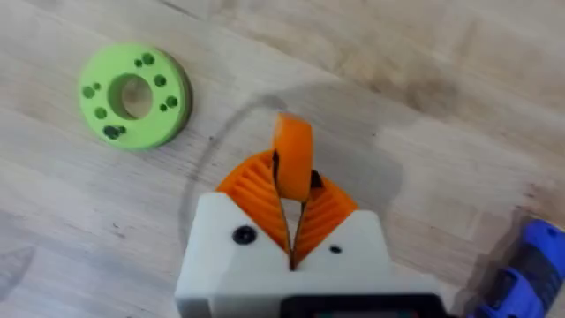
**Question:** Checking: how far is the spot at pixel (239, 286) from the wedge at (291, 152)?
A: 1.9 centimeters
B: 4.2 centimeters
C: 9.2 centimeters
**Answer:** C: 9.2 centimeters

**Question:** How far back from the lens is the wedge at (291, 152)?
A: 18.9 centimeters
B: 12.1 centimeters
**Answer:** A: 18.9 centimeters

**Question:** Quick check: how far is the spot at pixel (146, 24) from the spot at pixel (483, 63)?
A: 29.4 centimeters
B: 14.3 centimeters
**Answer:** A: 29.4 centimeters

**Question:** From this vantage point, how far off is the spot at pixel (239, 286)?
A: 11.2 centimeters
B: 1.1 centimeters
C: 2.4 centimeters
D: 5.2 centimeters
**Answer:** A: 11.2 centimeters

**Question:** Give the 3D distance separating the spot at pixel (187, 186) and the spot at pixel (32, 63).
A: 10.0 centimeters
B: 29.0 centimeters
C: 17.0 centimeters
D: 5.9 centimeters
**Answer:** C: 17.0 centimeters

